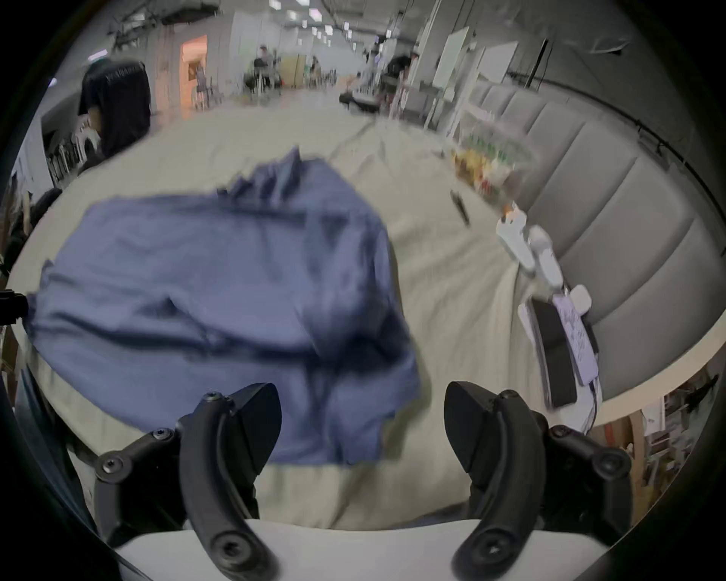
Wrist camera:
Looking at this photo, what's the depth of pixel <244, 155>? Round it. 33 cm
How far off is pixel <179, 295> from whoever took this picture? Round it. 16 cm
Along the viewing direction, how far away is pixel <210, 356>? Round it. 15 cm
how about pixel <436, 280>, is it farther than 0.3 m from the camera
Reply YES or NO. NO
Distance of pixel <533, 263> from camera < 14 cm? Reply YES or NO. NO
